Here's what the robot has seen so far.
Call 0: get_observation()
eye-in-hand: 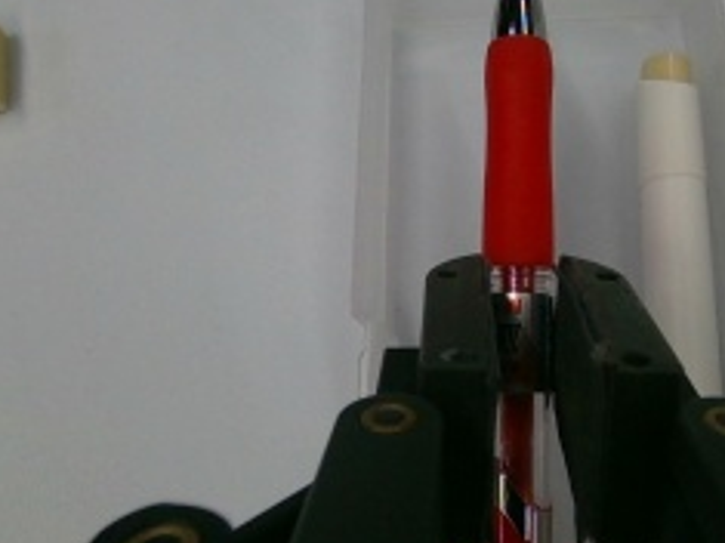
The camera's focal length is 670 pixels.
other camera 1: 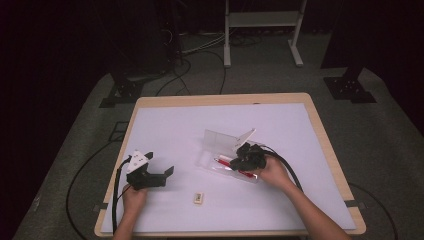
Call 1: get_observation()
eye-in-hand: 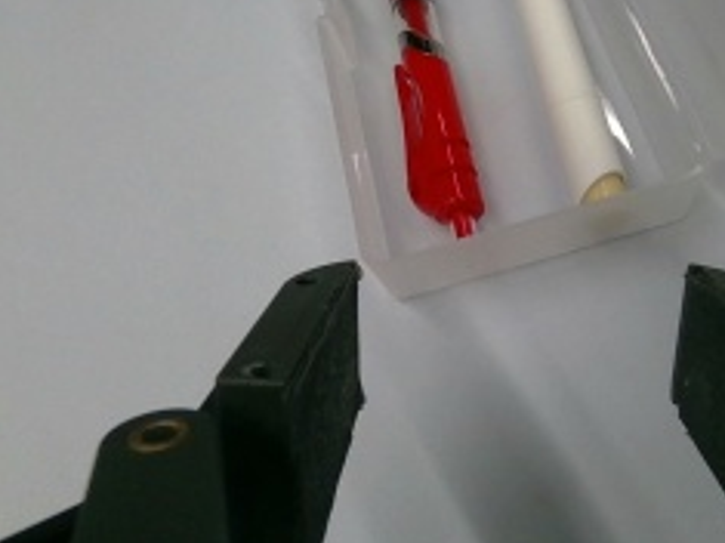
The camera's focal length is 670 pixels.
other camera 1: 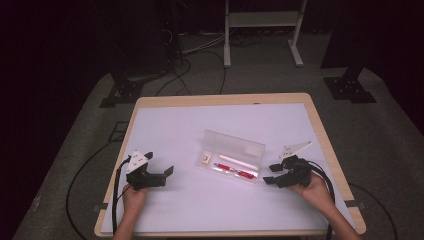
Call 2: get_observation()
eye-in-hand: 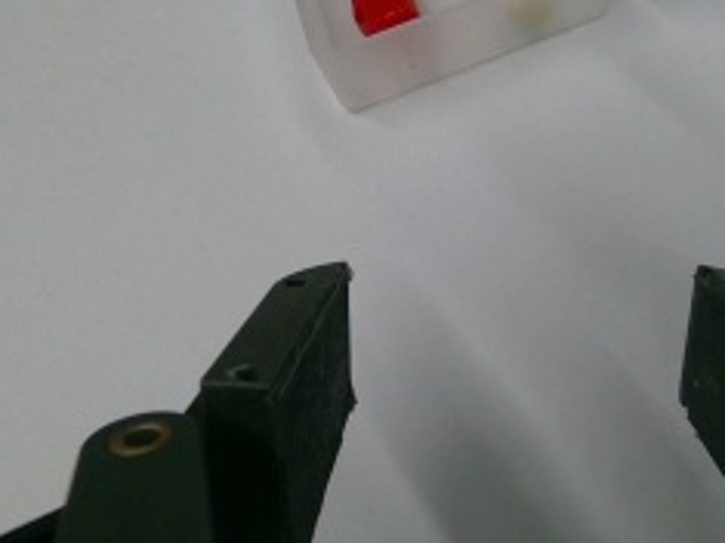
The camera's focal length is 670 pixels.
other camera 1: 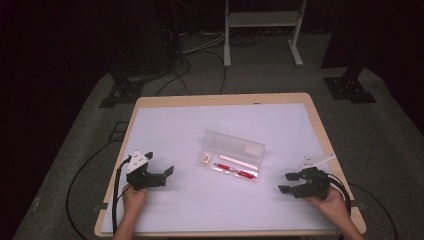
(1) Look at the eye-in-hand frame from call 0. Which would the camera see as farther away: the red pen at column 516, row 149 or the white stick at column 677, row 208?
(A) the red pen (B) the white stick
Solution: B
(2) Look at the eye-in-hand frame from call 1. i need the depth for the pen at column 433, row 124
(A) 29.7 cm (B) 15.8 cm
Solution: B
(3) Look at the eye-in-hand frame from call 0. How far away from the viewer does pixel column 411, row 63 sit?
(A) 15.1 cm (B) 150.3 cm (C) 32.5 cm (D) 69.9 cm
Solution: A
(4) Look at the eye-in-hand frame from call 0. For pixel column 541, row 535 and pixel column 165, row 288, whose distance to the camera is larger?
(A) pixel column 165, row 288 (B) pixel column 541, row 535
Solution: A
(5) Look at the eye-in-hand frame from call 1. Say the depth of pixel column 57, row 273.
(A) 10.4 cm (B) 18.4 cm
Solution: B
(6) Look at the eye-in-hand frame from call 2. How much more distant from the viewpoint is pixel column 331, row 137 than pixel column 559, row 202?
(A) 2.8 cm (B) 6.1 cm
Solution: A
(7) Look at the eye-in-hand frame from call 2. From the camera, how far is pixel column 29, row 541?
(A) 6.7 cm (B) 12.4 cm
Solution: A
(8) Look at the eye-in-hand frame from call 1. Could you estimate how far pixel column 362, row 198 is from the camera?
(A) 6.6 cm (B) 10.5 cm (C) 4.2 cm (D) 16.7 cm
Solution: D
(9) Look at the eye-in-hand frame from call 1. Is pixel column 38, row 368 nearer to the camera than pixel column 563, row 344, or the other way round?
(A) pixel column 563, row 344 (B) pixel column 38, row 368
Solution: A
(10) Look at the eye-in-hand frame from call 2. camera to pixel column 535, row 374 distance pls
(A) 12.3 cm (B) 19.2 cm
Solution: A
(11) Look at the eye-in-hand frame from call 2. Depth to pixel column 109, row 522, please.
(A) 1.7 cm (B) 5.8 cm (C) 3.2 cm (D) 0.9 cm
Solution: B
